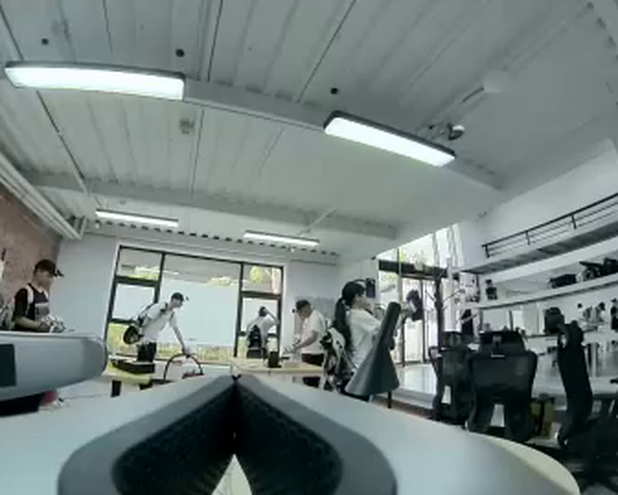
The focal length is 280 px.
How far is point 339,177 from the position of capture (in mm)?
2853

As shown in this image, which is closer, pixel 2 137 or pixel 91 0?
pixel 91 0

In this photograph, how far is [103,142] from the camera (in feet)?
6.54

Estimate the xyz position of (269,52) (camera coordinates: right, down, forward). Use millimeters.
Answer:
(-183, -1147, 1431)

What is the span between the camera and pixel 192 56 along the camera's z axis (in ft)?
4.49

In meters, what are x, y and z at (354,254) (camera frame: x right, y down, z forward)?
(0.799, 0.129, 5.029)

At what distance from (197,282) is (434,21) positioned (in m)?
4.25

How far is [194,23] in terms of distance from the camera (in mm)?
1166

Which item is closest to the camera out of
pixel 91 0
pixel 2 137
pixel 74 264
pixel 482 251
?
pixel 91 0

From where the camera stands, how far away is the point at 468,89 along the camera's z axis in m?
1.72

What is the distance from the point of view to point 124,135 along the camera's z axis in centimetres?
194.7

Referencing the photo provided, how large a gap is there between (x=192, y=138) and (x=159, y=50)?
0.89 m

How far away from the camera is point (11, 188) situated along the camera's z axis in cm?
191.3

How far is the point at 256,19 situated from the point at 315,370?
108.19 inches

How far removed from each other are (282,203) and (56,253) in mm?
3780

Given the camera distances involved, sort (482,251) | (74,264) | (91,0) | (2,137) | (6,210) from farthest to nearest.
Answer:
(482,251)
(74,264)
(6,210)
(2,137)
(91,0)

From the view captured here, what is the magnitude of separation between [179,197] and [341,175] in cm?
183.7

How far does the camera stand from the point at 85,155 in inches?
83.55

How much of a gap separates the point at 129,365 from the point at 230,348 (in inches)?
108.72

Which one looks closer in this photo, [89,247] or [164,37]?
[164,37]

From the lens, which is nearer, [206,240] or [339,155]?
[339,155]

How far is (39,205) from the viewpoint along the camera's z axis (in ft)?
7.72

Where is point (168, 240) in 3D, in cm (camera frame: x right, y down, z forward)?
(-227.7, -11.8, 414.0)
